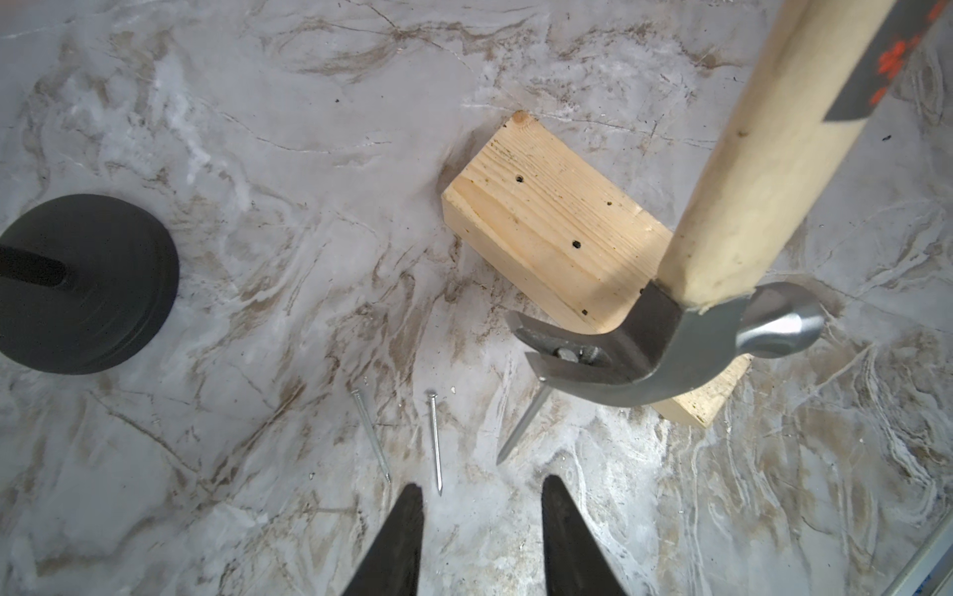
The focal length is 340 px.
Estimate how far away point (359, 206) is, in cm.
24.3
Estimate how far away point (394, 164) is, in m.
0.249
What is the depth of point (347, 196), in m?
0.244
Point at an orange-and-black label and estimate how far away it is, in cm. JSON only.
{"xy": [858, 90], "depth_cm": 7.5}
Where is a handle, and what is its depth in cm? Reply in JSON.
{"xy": [839, 46], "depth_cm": 7.2}
